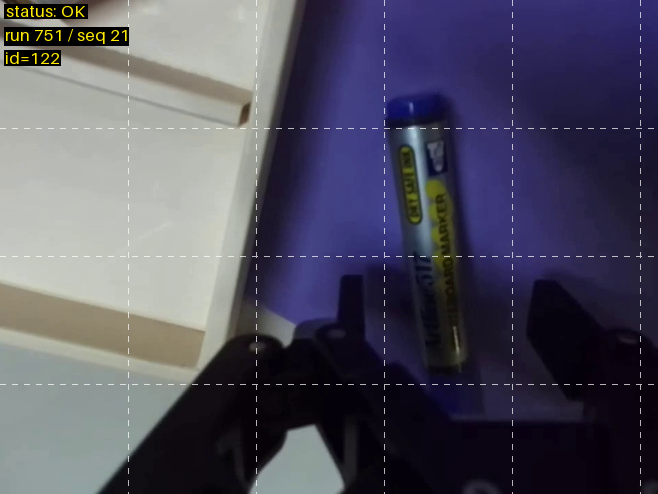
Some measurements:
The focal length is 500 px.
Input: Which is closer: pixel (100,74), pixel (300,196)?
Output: Pixel (100,74).
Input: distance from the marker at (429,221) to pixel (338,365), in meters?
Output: Approximately 0.063 m.
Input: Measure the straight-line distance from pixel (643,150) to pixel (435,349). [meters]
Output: Approximately 0.095 m.
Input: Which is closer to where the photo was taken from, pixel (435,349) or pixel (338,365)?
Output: Pixel (338,365).
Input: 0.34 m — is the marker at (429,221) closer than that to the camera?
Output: Yes.
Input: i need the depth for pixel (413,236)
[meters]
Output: Approximately 0.157 m.
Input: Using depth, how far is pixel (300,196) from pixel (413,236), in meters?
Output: Approximately 0.042 m.
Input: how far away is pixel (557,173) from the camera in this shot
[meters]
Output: Approximately 0.163 m.
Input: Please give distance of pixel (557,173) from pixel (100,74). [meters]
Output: Approximately 0.141 m.
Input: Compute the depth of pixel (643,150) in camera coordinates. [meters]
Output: Approximately 0.158 m.
